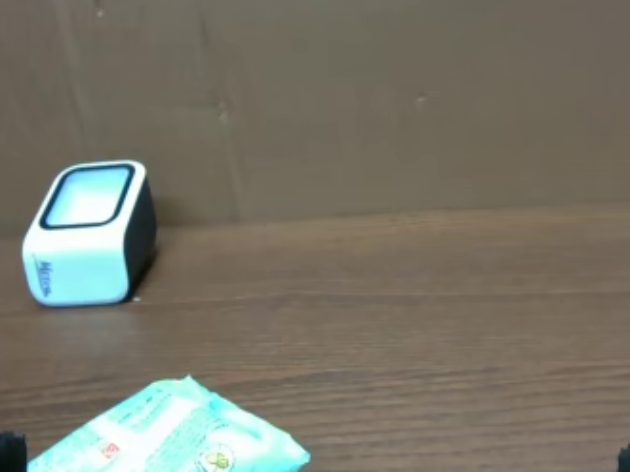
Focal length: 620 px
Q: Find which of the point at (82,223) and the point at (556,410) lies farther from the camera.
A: The point at (82,223)
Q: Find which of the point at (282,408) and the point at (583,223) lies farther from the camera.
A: The point at (583,223)
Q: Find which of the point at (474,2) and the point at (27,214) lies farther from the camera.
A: The point at (27,214)
